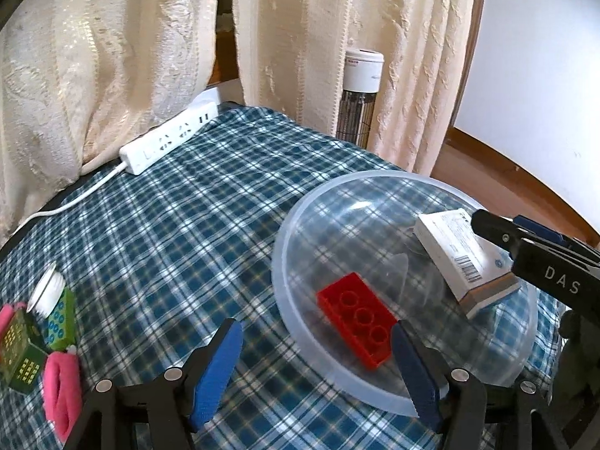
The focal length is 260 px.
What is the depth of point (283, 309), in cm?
15.3
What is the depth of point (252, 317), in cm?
18.0
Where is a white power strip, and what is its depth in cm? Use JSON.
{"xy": [168, 138], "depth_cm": 31.4}
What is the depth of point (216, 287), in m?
0.19
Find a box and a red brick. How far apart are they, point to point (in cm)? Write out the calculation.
Box: at (452, 251), depth ≈ 19.0 cm
Red brick: at (356, 318), depth ≈ 16.1 cm
Gap across the image ≈ 9.7 cm
Depth gap = 19.0 − 16.1 = 2.9 cm
Straight-line distance = √(gap across the image² + depth gap²) = √(9.7² + 2.9²) = 10.1 cm
